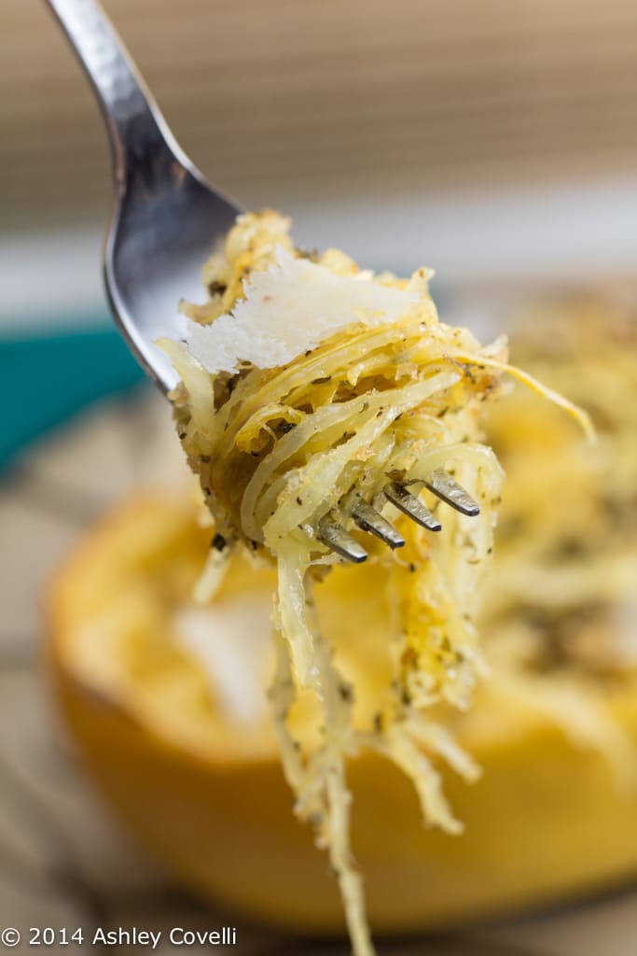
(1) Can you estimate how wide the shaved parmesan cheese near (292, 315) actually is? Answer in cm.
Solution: 1.5 cm
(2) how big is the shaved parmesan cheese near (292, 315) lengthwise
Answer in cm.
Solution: 3.3 cm
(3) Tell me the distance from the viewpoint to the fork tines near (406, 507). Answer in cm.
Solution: 25.6 cm
